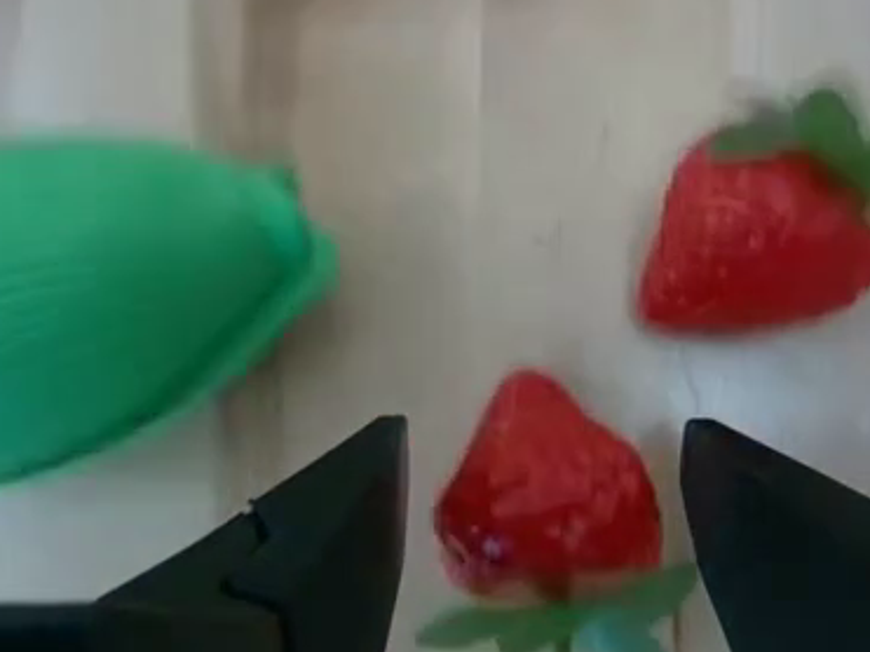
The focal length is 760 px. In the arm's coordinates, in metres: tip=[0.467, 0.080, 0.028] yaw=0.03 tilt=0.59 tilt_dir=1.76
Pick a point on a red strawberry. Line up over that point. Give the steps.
Red strawberry: pixel (547, 510)
Where the gripper would land: (548, 450)
Offset right in the image ≈ 0.000 m
Offset up in the image ≈ -0.008 m
Image right, in the arm's axes = (cos(yaw), sin(yaw)) = (cos(0.03), sin(0.03)) = (1.000, 0.030)
Image up, in the arm's axes = (-sin(yaw), cos(yaw)) = (-0.030, 1.000)
Move = offset right · image right + offset up · image up = 0.000 · (1.000, 0.030) + (-0.008) · (-0.030, 1.000) = (0.000, -0.008) m
New position = tip + move = (0.467, 0.080) + (0.000, -0.008) = (0.467, 0.072) m
Distance to move = √(0.000² + (-0.008)²) = 0.008 m
Lined up already (within 0.02 m)? 0.008 < 0.02, so yes
